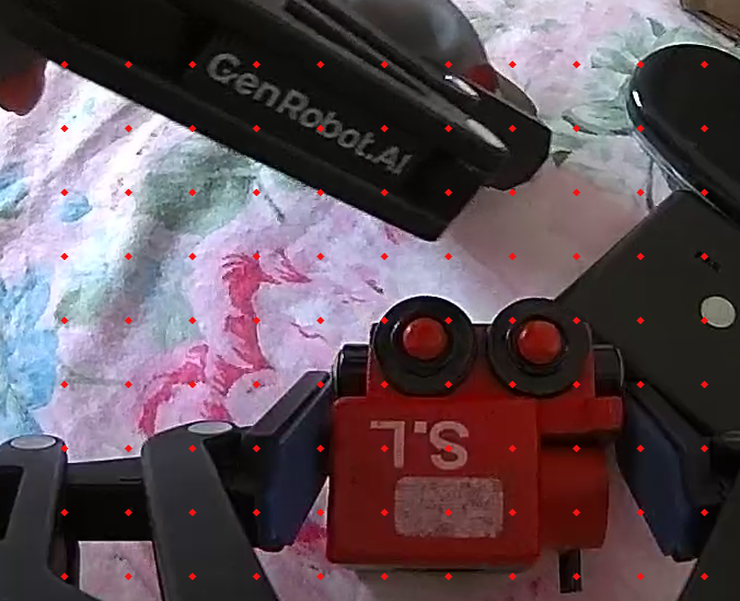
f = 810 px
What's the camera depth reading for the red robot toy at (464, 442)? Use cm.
12.1 cm
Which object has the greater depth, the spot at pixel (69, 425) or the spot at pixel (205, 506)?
the spot at pixel (69, 425)
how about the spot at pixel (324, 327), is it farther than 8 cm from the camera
yes
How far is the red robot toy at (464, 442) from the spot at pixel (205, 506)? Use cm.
5.0 cm
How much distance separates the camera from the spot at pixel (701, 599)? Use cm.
6.2 cm
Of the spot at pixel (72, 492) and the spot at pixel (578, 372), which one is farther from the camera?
the spot at pixel (578, 372)
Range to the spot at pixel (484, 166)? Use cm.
11.8 cm
